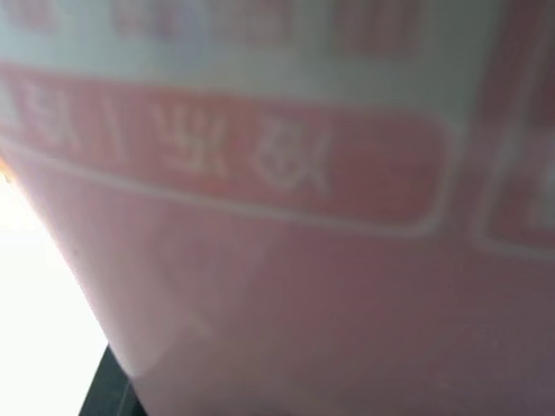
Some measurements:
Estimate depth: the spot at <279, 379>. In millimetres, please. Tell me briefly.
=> 72 mm from the camera.
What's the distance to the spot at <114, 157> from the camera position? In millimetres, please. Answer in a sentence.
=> The depth is 54 mm.
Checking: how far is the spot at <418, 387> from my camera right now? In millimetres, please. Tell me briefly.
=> Looks like 65 mm.
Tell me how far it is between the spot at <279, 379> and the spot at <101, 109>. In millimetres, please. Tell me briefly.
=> Estimated: 49 mm.
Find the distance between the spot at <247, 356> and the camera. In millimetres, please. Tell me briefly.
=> 70 mm from the camera.
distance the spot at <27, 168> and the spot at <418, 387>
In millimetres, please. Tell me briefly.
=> Approximately 65 mm.
